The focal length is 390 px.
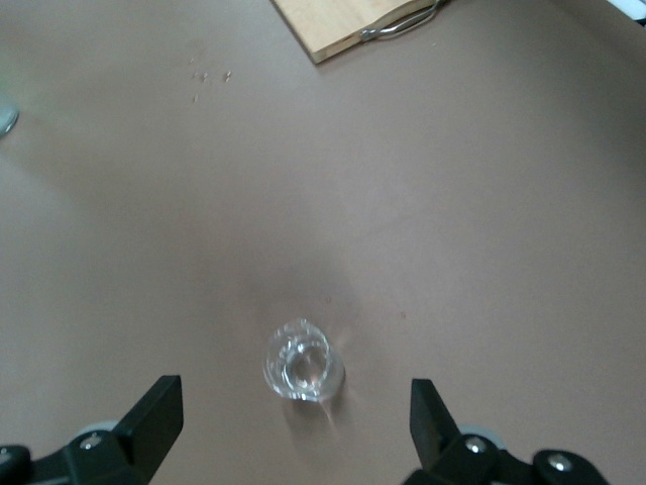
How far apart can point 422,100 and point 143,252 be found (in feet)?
1.080

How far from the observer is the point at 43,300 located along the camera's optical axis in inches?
16.05

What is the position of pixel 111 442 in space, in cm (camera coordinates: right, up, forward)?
(-5.8, -5.4, 10.6)

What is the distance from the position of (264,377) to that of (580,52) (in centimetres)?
43.1

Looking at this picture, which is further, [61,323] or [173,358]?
[61,323]

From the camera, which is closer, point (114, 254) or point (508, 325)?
point (508, 325)

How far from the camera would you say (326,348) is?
0.314 metres

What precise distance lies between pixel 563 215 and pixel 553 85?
14.5cm

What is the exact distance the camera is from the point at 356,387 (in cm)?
29.7

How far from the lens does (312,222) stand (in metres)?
0.371

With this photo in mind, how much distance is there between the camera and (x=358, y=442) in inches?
11.02

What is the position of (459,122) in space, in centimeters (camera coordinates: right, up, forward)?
(13.1, 11.9, 38.1)

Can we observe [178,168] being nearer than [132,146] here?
Yes

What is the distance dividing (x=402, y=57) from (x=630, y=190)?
26.4cm

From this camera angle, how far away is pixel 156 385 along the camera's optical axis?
138mm

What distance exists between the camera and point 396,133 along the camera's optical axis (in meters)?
0.394

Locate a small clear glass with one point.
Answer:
(298,360)

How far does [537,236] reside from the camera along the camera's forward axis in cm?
31.4
